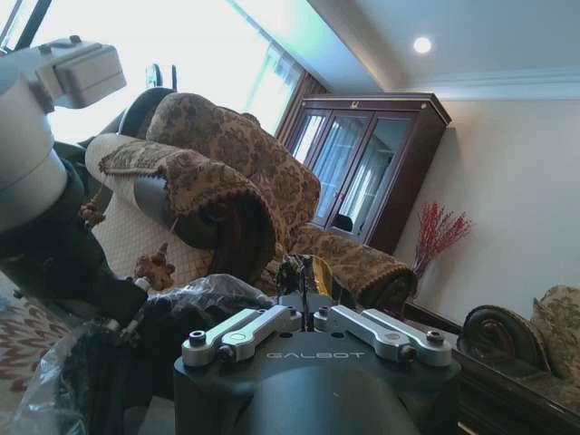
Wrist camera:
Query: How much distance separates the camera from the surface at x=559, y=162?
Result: 2.42 m.
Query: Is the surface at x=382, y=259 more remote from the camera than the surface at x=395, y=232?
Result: No.
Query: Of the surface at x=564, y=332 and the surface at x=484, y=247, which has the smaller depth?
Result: The surface at x=564, y=332.
